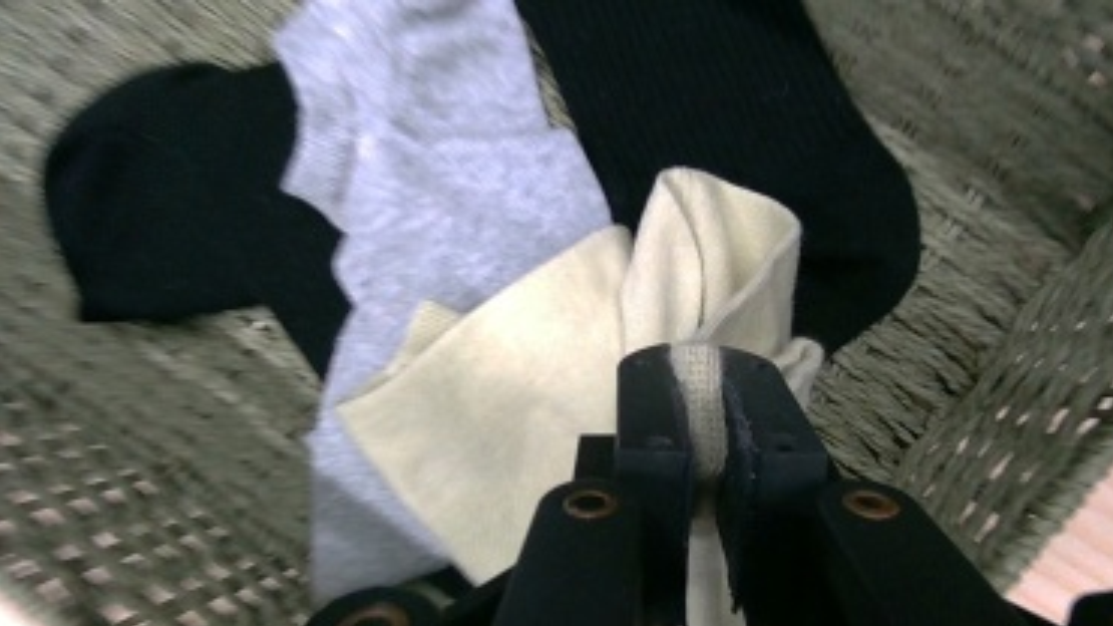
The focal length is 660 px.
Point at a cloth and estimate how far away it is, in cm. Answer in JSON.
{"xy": [491, 392], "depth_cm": 16.0}
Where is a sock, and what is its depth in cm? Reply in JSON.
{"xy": [184, 236], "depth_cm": 19.1}
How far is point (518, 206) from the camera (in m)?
0.181
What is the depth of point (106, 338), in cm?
20.7
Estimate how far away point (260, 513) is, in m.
0.208
